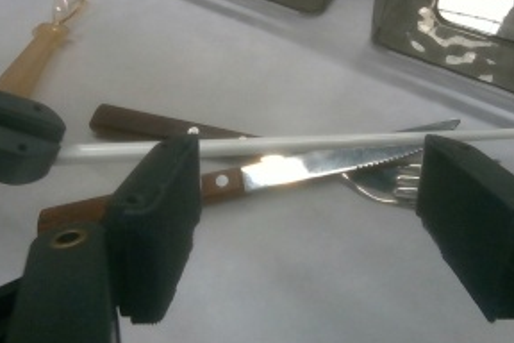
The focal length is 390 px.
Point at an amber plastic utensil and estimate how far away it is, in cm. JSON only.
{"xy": [18, 79], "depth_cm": 23.2}
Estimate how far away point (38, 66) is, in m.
0.244
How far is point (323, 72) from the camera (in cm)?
22.6
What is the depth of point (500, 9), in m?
0.173
